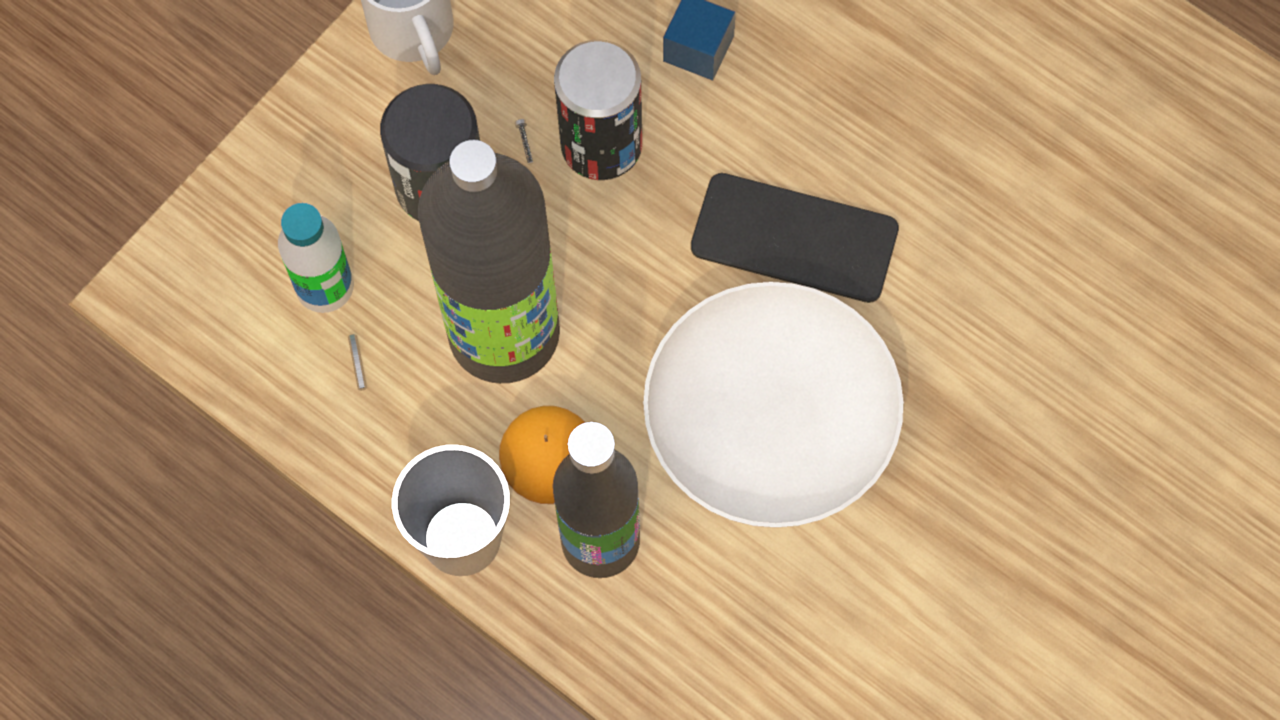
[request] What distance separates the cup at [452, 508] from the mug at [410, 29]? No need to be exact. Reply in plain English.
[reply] 0.4 m
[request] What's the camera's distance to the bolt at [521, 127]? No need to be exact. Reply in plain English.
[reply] Approximately 1.9 m.
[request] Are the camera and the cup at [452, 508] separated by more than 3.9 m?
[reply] No
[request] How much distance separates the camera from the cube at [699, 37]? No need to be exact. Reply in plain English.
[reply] Around 1.9 m.
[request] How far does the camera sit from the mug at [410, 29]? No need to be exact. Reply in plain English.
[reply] The depth is 1.9 m.
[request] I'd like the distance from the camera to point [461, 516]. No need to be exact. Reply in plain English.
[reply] 1.8 m from the camera.
